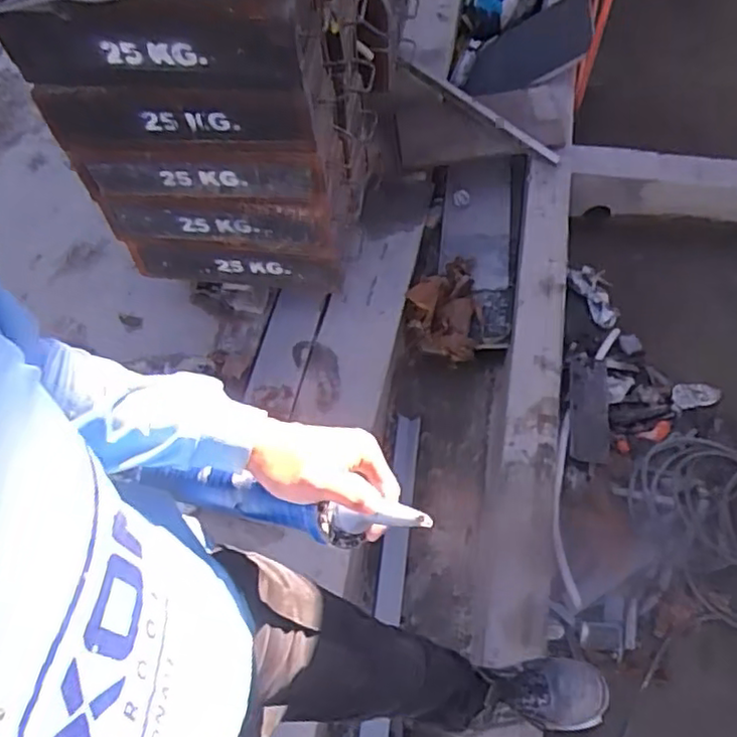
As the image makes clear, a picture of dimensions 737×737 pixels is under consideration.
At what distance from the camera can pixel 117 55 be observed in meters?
1.058

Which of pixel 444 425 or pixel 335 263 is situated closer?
pixel 335 263

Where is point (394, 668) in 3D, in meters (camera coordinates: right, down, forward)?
(0.031, 0.360, 0.791)

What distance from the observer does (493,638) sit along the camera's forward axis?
134.0 centimetres

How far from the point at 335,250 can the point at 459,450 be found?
2.084 ft

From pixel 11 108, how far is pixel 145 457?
83.09 inches

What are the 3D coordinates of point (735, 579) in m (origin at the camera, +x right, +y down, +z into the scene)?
(0.847, 0.487, 1.521)

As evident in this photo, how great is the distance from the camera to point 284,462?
482 millimetres

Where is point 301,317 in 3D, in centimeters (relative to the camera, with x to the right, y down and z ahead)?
(-17.4, -13.2, 170.9)

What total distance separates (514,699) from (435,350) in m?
0.950

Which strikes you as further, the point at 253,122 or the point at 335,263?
the point at 335,263

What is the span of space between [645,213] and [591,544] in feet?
3.564

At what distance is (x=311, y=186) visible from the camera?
1.314 metres

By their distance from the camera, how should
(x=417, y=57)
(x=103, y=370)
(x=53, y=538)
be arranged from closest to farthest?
(x=53, y=538) < (x=103, y=370) < (x=417, y=57)

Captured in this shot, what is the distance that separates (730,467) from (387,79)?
1396 mm

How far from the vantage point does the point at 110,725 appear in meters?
0.294

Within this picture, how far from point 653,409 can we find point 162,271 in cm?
130.7

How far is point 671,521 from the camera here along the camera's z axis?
5.195 feet

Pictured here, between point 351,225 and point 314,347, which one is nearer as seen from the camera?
point 351,225

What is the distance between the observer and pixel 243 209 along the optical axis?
1.389 m

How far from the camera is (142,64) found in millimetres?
1074

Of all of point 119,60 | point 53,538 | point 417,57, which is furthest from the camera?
point 417,57

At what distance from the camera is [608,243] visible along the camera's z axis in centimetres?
204.6
